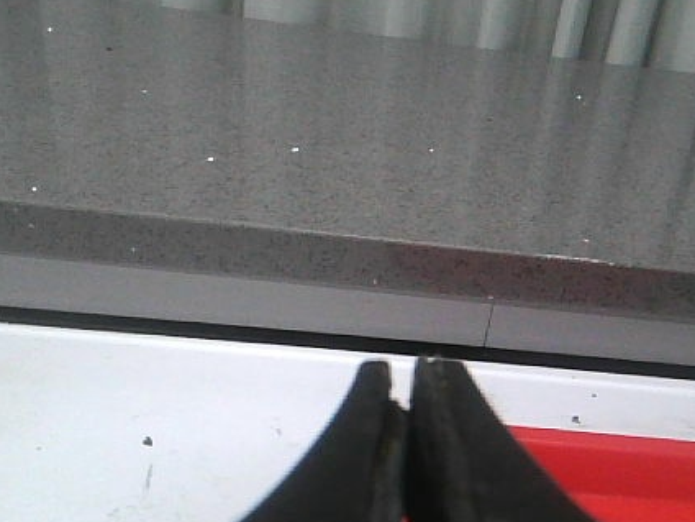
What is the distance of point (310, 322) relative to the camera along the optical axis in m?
0.60

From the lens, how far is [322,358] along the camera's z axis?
595mm

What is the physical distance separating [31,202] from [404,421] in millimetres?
503

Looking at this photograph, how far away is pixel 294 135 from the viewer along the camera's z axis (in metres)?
0.74

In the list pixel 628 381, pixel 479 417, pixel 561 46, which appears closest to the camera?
pixel 479 417

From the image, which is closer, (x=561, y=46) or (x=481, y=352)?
(x=481, y=352)

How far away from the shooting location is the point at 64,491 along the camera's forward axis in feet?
1.53

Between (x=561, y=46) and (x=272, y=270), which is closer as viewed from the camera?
(x=272, y=270)

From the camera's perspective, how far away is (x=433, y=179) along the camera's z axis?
671mm

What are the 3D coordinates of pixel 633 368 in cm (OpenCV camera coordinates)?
(22.1, 8.3, 61.1)

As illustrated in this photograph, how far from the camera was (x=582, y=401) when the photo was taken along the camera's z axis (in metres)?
0.57

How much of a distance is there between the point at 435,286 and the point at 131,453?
227 mm

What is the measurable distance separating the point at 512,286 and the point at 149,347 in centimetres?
26.3

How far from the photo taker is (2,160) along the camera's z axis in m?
0.62

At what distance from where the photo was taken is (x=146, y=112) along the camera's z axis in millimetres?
752

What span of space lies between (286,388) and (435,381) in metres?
0.46

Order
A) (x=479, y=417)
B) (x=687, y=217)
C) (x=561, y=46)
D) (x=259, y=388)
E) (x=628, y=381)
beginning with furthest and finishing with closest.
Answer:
(x=561, y=46) → (x=687, y=217) → (x=628, y=381) → (x=259, y=388) → (x=479, y=417)

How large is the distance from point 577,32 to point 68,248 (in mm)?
821

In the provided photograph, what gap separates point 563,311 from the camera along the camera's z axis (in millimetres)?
586

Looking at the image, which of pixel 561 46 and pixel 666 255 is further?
pixel 561 46

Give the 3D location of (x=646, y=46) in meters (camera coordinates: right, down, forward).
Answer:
(0.443, -0.317, 1.155)

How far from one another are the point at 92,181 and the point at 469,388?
1.770ft

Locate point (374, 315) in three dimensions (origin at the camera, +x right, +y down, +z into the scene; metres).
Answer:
(0.020, 0.041, 0.597)
